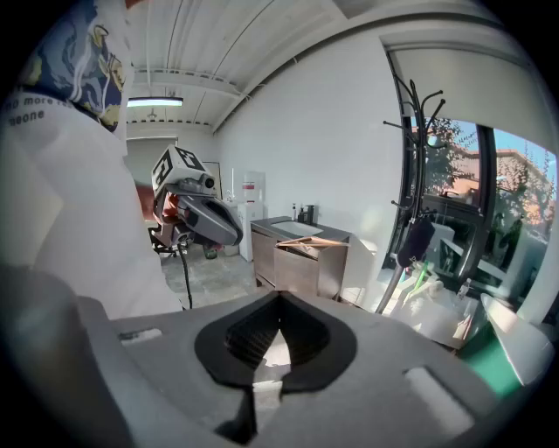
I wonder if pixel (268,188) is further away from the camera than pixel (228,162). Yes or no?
no
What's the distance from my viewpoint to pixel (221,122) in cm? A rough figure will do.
~239cm
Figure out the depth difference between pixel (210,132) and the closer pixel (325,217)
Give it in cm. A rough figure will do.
~171cm
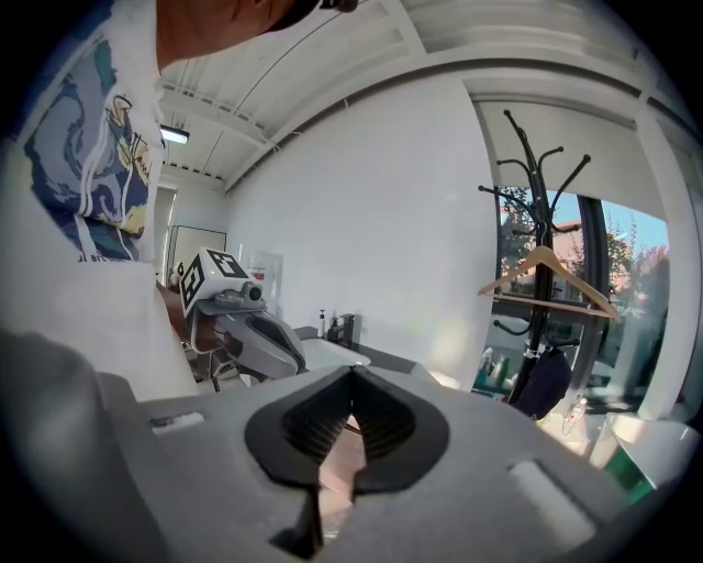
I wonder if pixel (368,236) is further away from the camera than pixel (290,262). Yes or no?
no
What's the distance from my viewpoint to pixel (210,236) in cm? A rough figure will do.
~227cm
